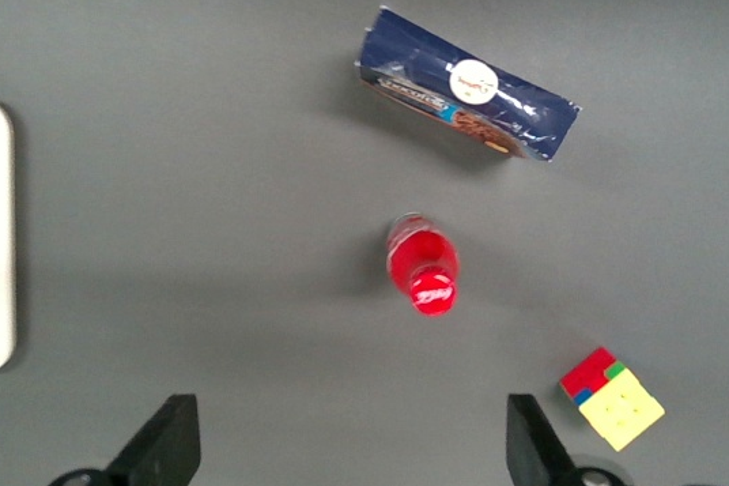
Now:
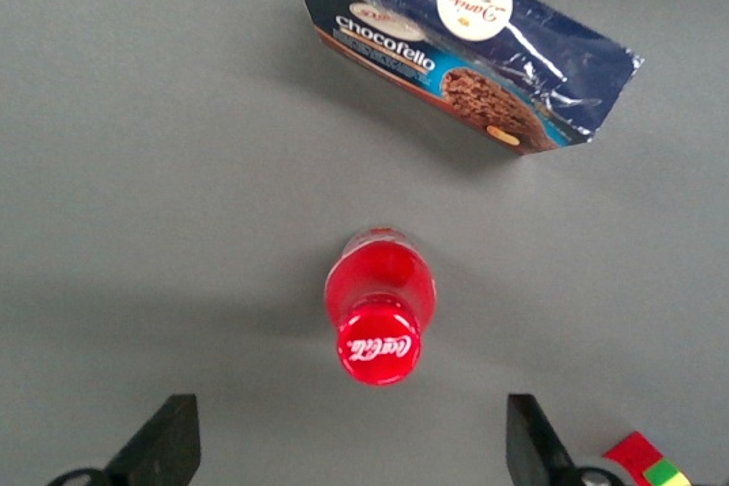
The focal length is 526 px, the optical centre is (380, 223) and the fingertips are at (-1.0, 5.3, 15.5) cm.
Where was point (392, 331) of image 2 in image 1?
[439, 287]
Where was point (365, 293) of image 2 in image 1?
[419, 266]
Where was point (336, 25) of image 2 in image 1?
[378, 82]
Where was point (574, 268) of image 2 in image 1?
[552, 235]
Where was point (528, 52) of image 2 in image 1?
[509, 110]
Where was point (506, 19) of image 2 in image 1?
[494, 91]
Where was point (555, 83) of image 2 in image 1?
[526, 128]
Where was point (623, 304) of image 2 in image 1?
[588, 258]
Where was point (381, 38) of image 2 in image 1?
[410, 91]
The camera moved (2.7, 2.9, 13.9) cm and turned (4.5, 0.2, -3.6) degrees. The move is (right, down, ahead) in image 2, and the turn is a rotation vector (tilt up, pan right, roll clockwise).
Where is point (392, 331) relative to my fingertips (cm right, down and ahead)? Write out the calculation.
Match in image 1: (439, 287)
Lens distortion: small
Without the rotation = (439, 287) rotated by (-4.5, -0.2, 3.6) degrees = (432, 333)
Parallax in x = 432 - 392 = 40 px
Pixels from centre = 432 - 380 = 52 px
Depth = (focal length * move right - pixels from centre * move ahead) / parallax = (526 * 2.7 - 52 * 13.9) / 40 = (1420.2 - 722.8) / 40 = 697.4 / 40 = 17.4 cm
Right of the camera = (x - centre x) * depth / focal length = (392 - 380) * 17.4 / 526 = 0.4 cm
Down from the camera = (y - centre y) * depth / focal length = (331 - 223) * 17.4 / 526 = 3.6 cm
From the fingertips = (right, down, depth) - fingertips = (0.4, 3.6, 17.4) - (-1.0, 5.3, 15.5) = (1.4, -1.7, 1.9) cm
Is that point where the fingertips would close? no
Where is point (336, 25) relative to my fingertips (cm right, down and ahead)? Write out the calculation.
Match in image 1: (378, 82)
Lens distortion: small
Without the rotation = (378, 82) rotated by (-4.5, -0.2, 3.6) degrees = (384, 126)
Parallax in y = 126 - 25 = 101 px
Pixels from centre = 126 - 223 = -97 px
Depth = (focal length * move down - pixels from centre * move ahead) / parallax = (526 * 2.9 - (-97) * 13.9) / 101 = (1525.4 - (-1348.3)) / 101 = 2873.7 / 101 = 28.5 cm
Right of the camera = (x - centre x) * depth / focal length = (336 - 380) * 28.5 / 526 = -2.4 cm
Down from the camera = (y - centre y) * depth / focal length = (25 - 223) * 28.5 / 526 = -10.7 cm
From the fingertips = (right, down, depth) - fingertips = (-2.4, -10.7, 28.5) - (-1.0, 5.3, 15.5) = (-1.4, -16.0, 13.0) cm
Is that point where the fingertips would close? no
